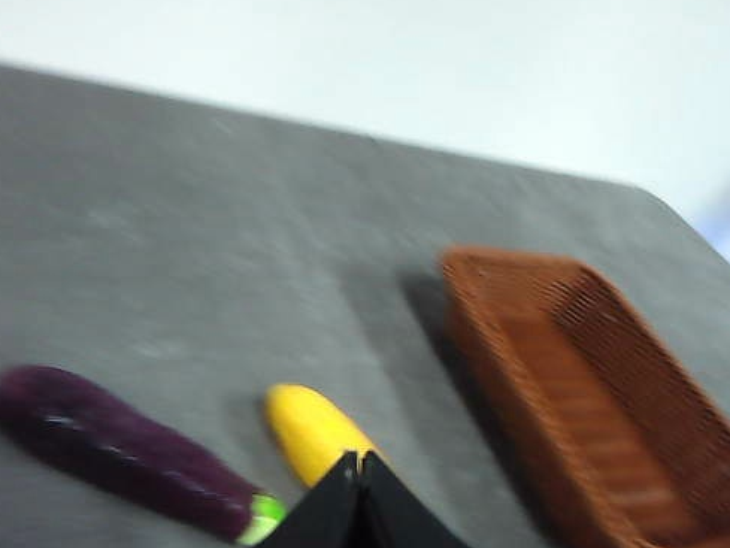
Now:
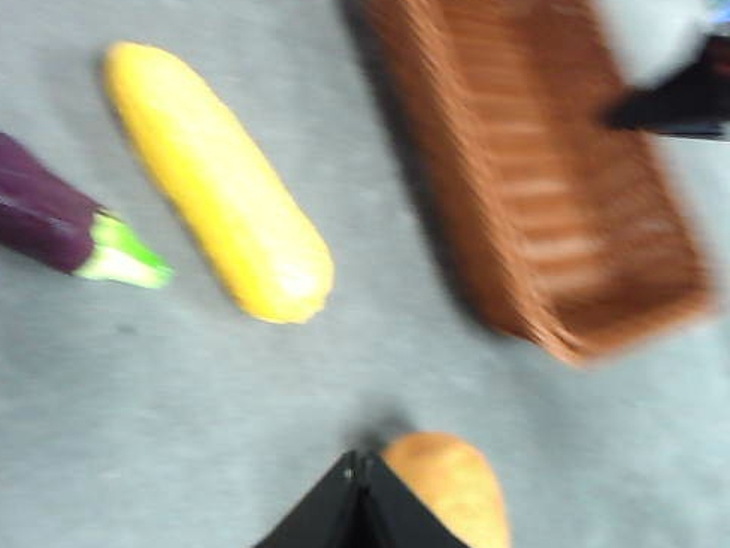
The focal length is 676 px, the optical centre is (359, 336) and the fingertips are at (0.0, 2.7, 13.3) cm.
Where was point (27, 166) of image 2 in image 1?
[213, 465]
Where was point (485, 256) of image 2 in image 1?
[570, 494]
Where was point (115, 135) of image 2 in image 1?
[270, 447]
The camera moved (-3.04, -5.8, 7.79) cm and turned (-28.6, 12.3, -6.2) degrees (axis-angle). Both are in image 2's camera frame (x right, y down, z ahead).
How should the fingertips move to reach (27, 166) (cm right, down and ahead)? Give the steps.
Same point in image 1: (213, 465)
Lens distortion: small
Corrected for the turn = (213, 465) rotated by (28.6, -12.3, 6.2) degrees = (44, 87)
Parallax in y = 87 − 166 = -79 px
Pixels from centre = 87 − 336 = -249 px
Depth = (focal length × move down − pixels from centre × move ahead) / parallax = (676 × (-5.8) − (-249) × 7.79) / (-79) = (-3920.8 − (-1939.71)) / (-79) = -1981.09 / (-79) = 25.1 cm
Right of the camera = (x − centre x) × depth / focal length = (27 − 359) × 25.1 / 676 = -12.3 cm
Down from the camera = (y − centre y) × depth / focal length = (166 − 336) × 25.1 / 676 = -6.3 cm
From the fingertips = (right, down, depth) − fingertips = (-12.3, -6.3, 25.1) − (0.0, 2.7, 13.3) = (-12.3, -9.0, 11.8) cm
Between the fingers? no
